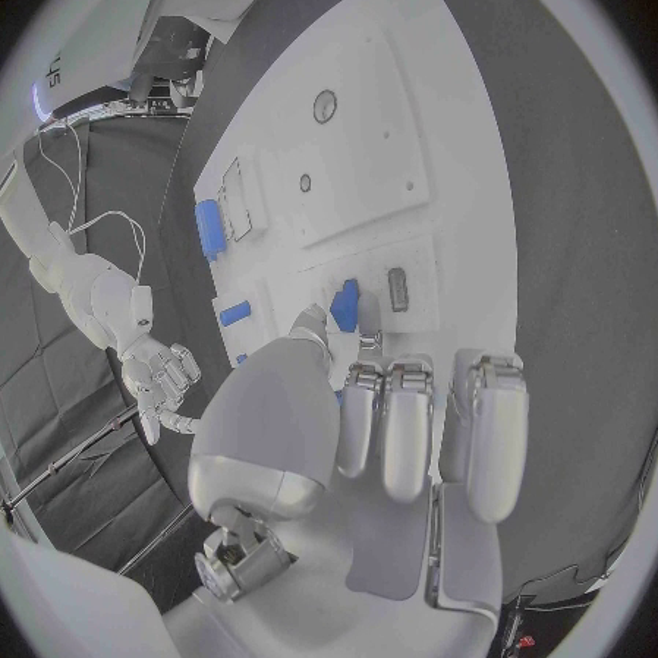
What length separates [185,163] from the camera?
0.956 ft

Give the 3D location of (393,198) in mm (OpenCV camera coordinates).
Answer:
(41, -67, 113)

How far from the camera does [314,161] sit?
0.136 m

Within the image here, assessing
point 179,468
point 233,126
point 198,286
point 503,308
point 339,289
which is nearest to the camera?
point 503,308

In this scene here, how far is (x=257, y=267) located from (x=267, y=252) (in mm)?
26

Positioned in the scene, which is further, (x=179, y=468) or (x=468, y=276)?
(x=179, y=468)

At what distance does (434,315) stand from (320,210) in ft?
0.345

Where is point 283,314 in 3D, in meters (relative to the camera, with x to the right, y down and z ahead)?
(-0.050, -0.013, 0.216)

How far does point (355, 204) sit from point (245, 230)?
0.120 m

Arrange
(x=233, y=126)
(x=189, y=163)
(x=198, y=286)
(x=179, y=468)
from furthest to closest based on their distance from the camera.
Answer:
(x=179, y=468)
(x=198, y=286)
(x=189, y=163)
(x=233, y=126)

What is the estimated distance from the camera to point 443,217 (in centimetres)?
10.6

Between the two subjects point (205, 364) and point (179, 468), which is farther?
point (179, 468)

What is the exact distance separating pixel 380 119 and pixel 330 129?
0.039m

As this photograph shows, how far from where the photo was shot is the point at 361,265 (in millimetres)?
140

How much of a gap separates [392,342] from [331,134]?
136 millimetres

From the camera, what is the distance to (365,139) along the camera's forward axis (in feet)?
0.361

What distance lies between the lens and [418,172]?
10.0cm

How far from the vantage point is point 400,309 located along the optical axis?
132 mm

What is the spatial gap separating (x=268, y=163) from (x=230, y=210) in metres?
0.064

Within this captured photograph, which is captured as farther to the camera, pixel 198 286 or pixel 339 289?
pixel 198 286

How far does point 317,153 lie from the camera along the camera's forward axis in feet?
0.434

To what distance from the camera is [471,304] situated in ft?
0.361

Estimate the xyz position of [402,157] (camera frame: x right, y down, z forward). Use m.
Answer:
(0.046, -0.086, 0.102)
